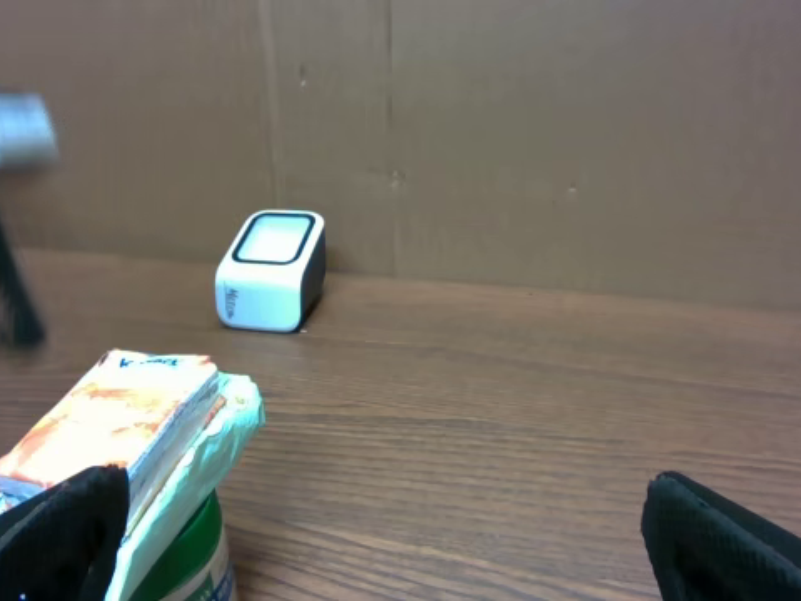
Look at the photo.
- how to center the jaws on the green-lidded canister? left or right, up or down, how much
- Left 0.08 meters and down 0.12 meters
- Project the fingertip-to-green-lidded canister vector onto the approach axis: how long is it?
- About 0.08 meters
